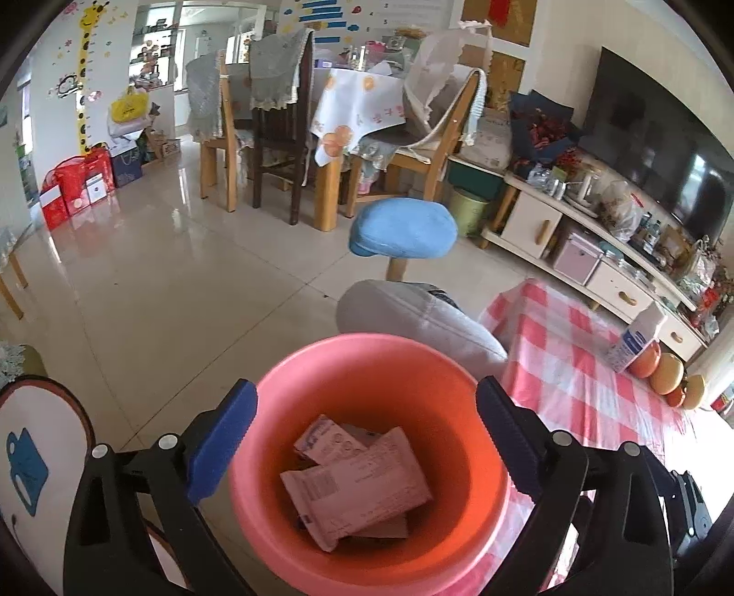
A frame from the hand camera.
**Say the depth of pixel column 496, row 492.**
163 millimetres

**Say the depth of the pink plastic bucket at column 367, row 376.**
258 millimetres

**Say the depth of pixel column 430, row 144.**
1079 millimetres

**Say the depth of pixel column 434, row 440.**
261 millimetres

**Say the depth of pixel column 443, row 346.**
335 millimetres

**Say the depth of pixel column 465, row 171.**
1307 millimetres

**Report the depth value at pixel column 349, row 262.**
1178 millimetres

